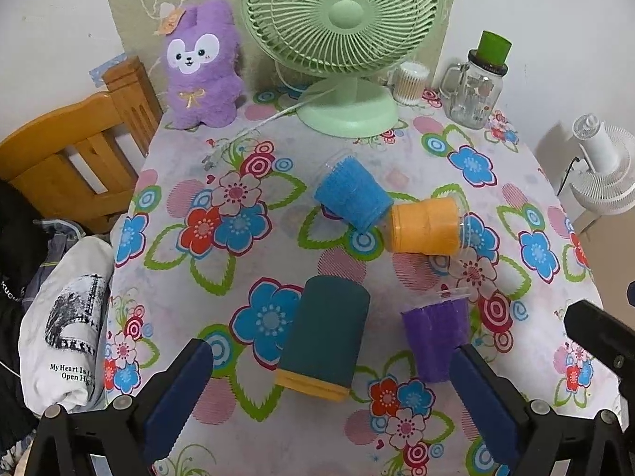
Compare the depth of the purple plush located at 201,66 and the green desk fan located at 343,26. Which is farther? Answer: The purple plush.
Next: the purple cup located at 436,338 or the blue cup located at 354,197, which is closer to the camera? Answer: The purple cup.
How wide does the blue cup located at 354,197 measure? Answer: 7.6 centimeters.
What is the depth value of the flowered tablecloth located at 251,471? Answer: 22.3 centimeters.
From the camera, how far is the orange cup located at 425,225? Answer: 28.6 centimeters.
